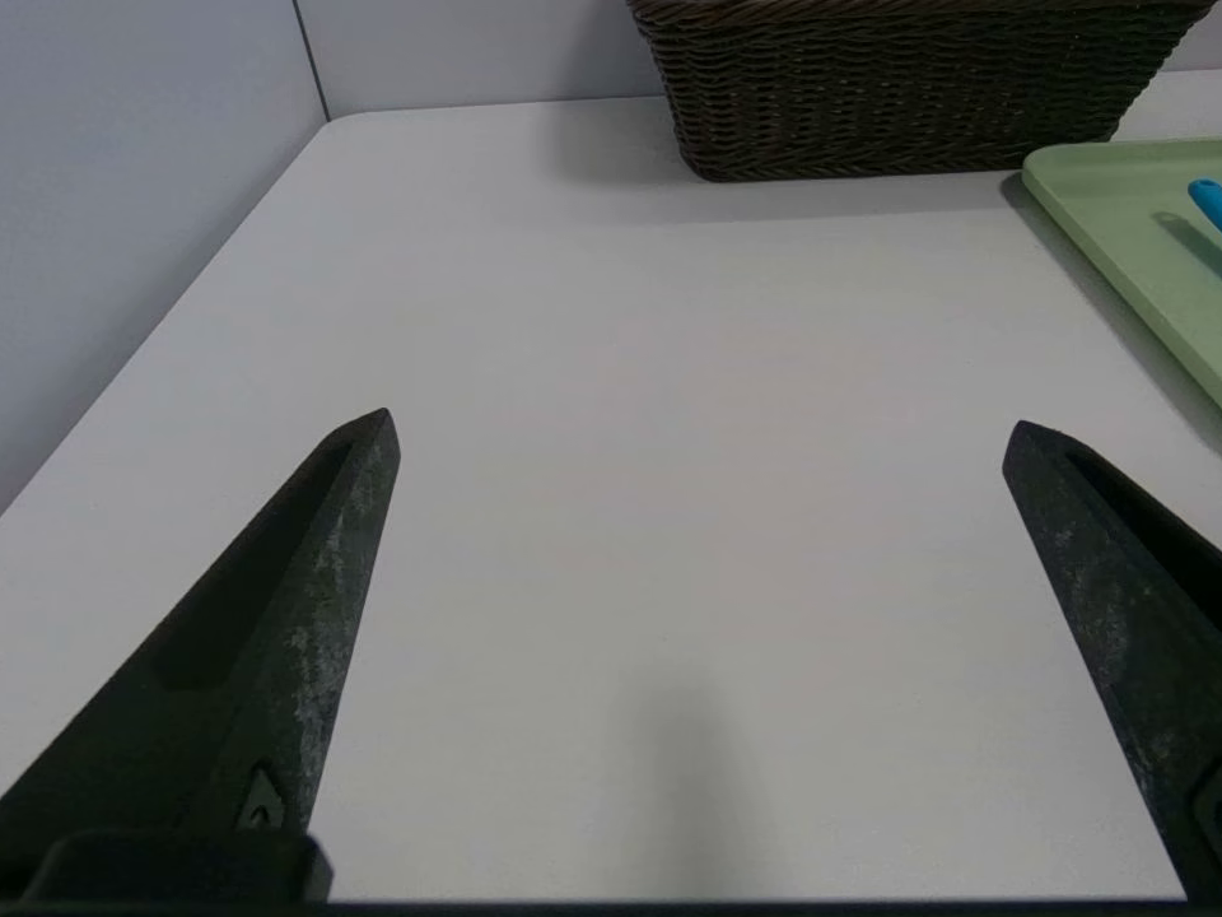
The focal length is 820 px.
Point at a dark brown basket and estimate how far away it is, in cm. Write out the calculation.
Pixel: (821, 87)
Opposite edges: (666, 90), (1141, 90)
Size in the image = 1141 − 666 = 475 px
True size ≈ 24.2 cm
Distance = focal length × true size / size in the image = 820 × 24.2 / 475 = 41.8 cm
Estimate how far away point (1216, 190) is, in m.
0.37
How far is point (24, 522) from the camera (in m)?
0.28
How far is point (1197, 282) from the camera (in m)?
0.35
